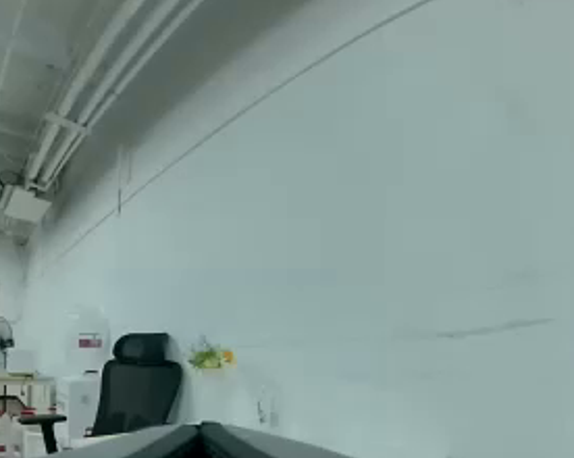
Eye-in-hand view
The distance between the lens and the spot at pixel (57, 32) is 6.5 feet.
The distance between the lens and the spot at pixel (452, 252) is 2.7 feet.
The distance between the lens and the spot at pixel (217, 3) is 6.5 feet.
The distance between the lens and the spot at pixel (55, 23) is 6.3 feet.
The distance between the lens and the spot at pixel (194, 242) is 4.9 feet.
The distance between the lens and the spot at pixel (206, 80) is 5.9 feet.
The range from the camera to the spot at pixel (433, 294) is 2.7 feet.
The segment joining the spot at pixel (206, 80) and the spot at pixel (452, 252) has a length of 5.3 feet.
